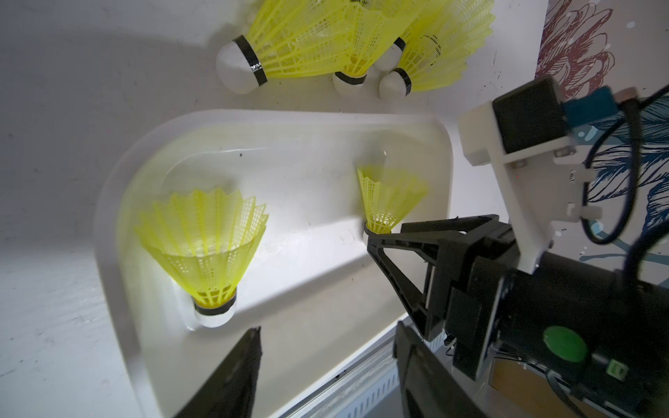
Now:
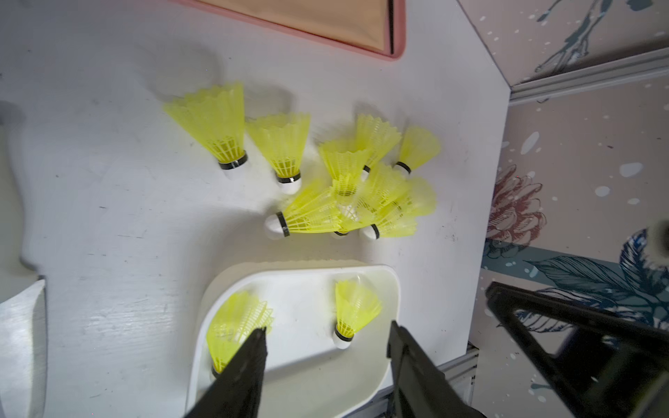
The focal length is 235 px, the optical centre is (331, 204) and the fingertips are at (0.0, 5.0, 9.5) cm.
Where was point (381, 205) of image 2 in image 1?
[409, 33]
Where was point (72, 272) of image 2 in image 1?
out of view
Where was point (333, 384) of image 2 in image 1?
[373, 293]
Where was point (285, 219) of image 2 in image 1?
[256, 50]
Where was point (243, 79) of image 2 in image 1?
out of view
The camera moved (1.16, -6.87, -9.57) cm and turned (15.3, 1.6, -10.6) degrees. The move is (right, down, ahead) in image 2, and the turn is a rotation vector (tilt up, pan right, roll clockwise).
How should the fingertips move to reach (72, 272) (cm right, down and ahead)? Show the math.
In image 1: out of view, so can't triangulate
Depth by eye ≈ 17.0 cm
Right of the camera ≈ -18.8 cm
Down from the camera ≈ 4.6 cm
Offset = (right, down, depth) − fingertips = (-18.8, 4.6, 17.0) − (0.0, 5.0, 9.5) = (-18.8, -0.4, 7.5) cm
Is that point where the fingertips would close? no
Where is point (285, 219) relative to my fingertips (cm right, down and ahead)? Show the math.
In image 1: (256, 50)
Lens distortion: small
With the camera's turn undone = (256, 50) rotated by (-15.3, -1.6, 10.6) degrees = (280, 117)
Shift in y = 117 − 219 = -102 px
Pixels from centre = 117 − 204 = -87 px
Depth = (focal length × move down − pixels from centre × move ahead) ÷ shift = (235 × (-6.87) − (-87) × (-9.57)) ÷ (-102) = (-1614.45 − 832.59) ÷ (-102) = -2447.04 ÷ (-102) = 24.0 cm
Right of the camera = (x − centre x) × depth ÷ focal length = (285 − 331) × 24.0 ÷ 235 = -4.7 cm
Down from the camera = (y − centre y) × depth ÷ focal length = (219 − 204) × 24.0 ÷ 235 = 1.5 cm
Offset = (right, down, depth) − fingertips = (-4.7, 1.5, 24.0) − (0.0, 5.0, 9.5) = (-4.7, -3.5, 14.5) cm
Is that point where the fingertips would close? no
